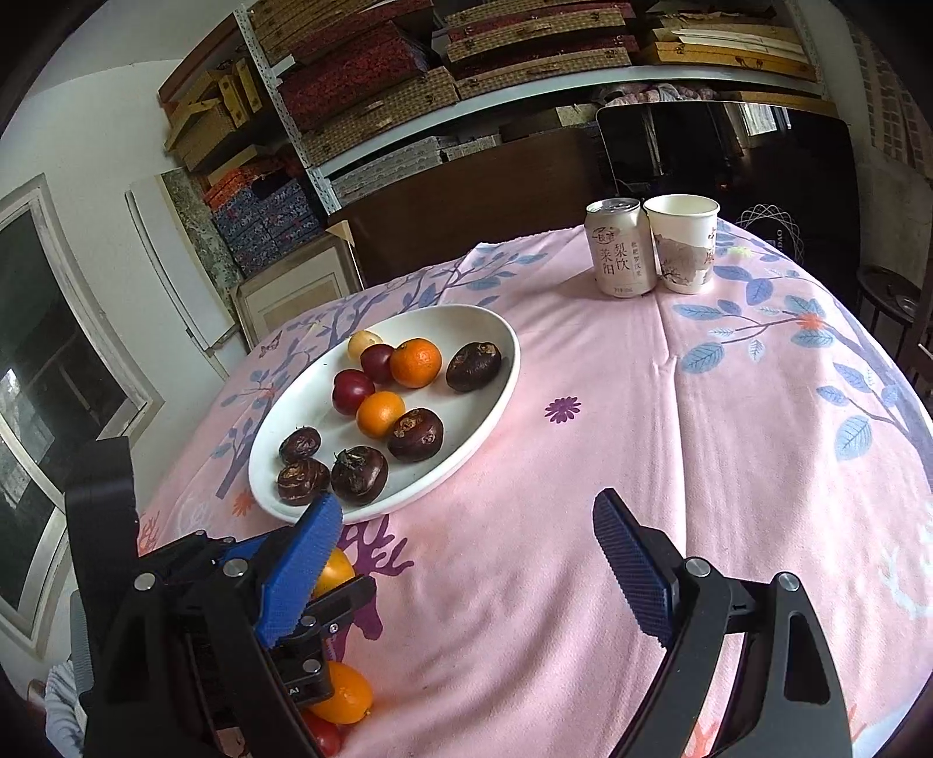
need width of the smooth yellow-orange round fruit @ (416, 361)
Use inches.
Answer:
approximately 1.6 in
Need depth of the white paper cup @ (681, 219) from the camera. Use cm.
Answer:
approximately 23.4 cm
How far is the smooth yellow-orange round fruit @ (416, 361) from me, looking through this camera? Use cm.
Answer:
approximately 29.6 cm
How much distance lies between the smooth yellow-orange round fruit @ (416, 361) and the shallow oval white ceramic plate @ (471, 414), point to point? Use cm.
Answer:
approximately 6.9 cm
